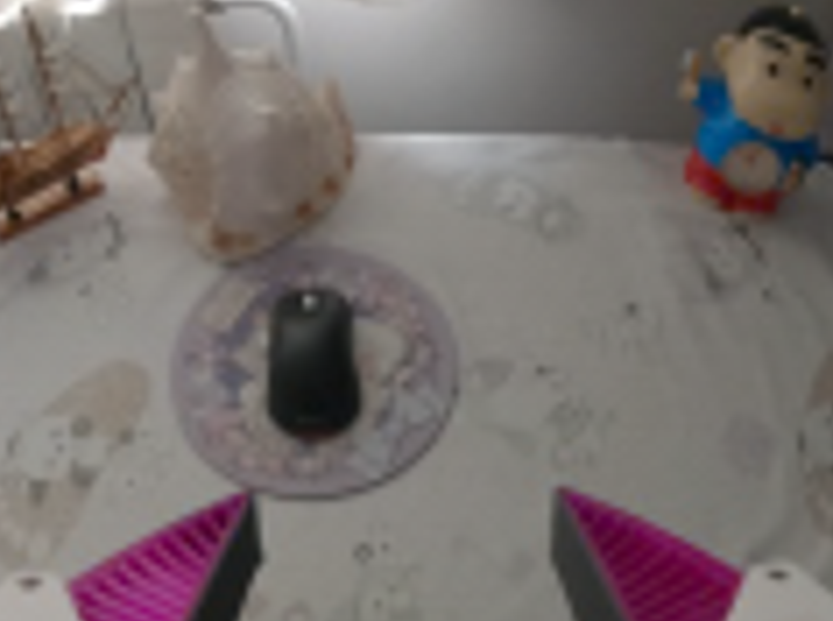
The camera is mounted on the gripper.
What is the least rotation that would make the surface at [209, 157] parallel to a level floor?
Roughly 67 degrees

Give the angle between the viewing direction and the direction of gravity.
Roughly 36 degrees

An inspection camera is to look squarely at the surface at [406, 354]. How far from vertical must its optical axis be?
Roughly 1 degree

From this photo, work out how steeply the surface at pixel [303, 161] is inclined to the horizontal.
Roughly 86 degrees

